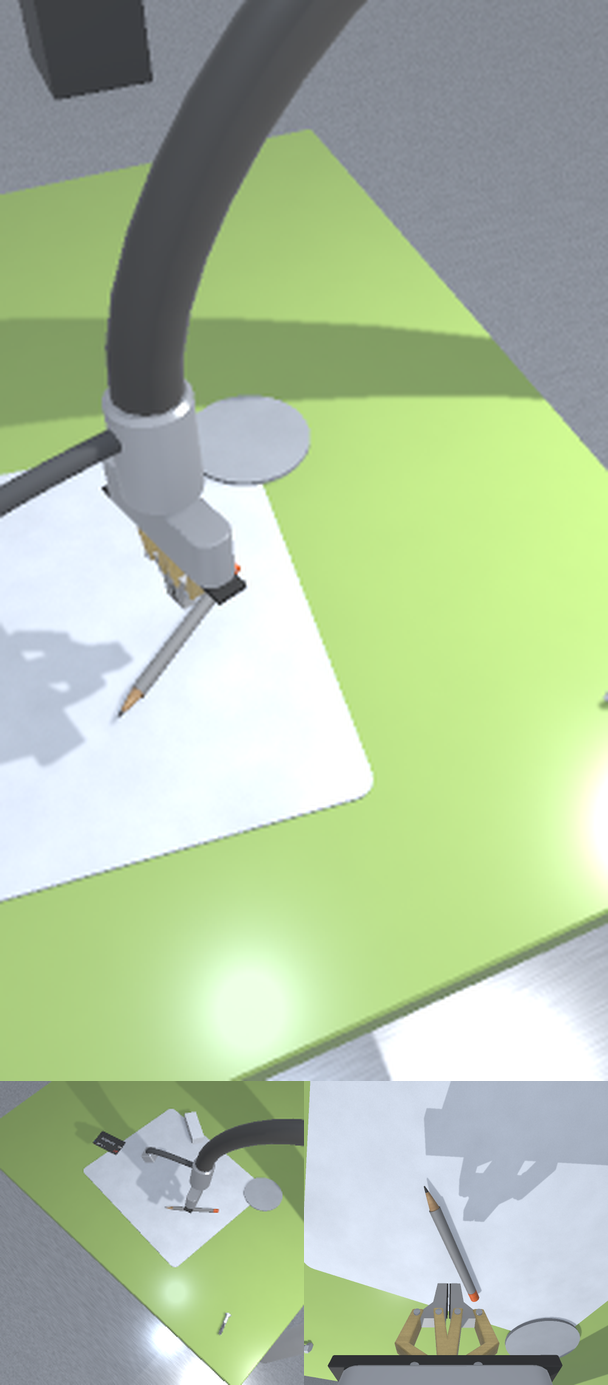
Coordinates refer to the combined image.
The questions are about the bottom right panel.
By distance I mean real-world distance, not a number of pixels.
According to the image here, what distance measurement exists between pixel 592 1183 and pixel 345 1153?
0.21 m

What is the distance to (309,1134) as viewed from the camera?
0.487 feet

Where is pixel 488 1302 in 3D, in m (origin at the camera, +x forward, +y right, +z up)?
(0.242, 0.042, -0.089)

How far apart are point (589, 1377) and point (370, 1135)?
19.29 inches

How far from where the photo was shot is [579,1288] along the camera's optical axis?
0.23 m

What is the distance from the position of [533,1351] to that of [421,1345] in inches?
6.77

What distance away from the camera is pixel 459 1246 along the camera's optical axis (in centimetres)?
19.9

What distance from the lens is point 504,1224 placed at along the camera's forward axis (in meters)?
0.18

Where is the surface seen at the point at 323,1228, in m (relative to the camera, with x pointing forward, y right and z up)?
(0.191, -0.133, 0.005)

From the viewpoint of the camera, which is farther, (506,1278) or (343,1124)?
(506,1278)

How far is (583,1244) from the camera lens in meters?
0.20

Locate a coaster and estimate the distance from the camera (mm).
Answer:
(543, 1337), 270 mm

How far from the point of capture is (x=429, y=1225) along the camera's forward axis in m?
0.19

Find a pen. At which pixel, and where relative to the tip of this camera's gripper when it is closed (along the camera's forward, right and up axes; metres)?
(451, 1246), offset (0.025, 0.001, 0.033)

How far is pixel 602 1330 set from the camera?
270 millimetres

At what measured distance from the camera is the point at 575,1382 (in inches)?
13.71

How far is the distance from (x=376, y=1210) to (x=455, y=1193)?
7.7cm

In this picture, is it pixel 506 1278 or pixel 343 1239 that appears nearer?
pixel 343 1239

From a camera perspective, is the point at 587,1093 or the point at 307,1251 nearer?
the point at 587,1093
